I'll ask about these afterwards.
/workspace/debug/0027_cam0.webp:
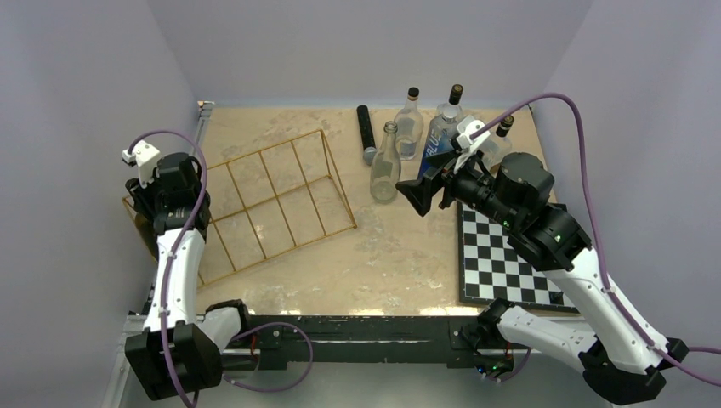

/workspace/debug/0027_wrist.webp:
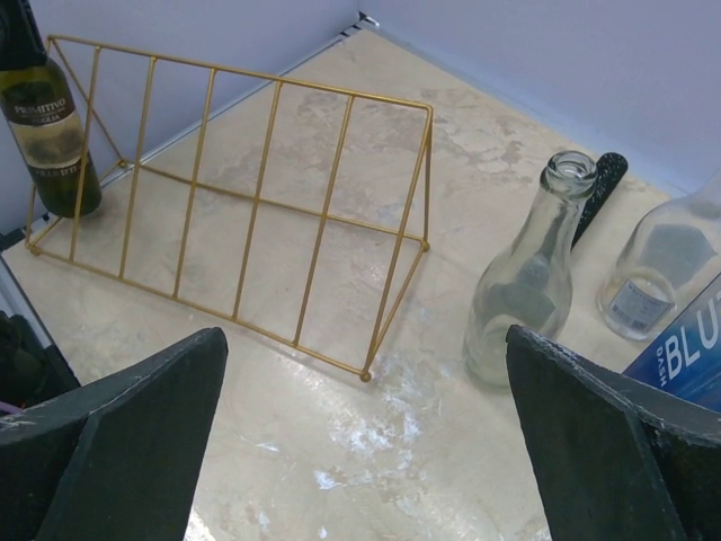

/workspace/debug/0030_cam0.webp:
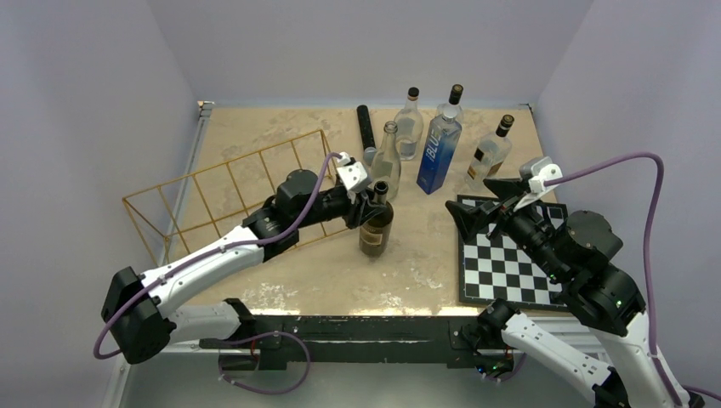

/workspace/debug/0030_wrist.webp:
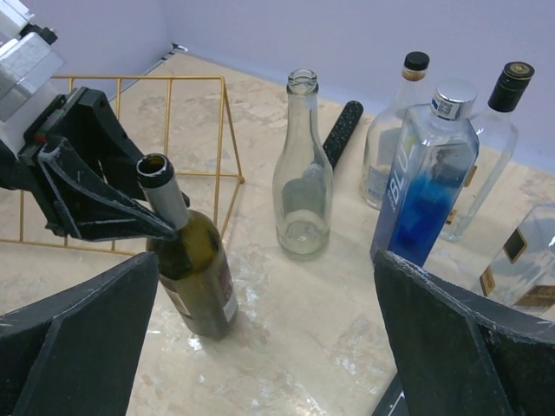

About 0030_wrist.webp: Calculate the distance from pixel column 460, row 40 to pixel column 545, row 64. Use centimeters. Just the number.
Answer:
13
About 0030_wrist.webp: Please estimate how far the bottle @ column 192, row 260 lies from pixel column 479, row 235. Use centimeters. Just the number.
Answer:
47
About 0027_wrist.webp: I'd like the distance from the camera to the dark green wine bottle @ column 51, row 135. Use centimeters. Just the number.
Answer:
56
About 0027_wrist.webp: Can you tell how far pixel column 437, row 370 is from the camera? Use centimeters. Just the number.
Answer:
54
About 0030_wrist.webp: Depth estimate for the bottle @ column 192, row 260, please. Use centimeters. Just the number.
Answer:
34
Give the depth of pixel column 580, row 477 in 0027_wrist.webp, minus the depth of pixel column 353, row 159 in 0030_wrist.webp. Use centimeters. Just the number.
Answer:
-63
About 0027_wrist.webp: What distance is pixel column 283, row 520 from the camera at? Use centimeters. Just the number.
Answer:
47
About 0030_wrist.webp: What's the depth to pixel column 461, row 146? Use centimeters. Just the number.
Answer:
34
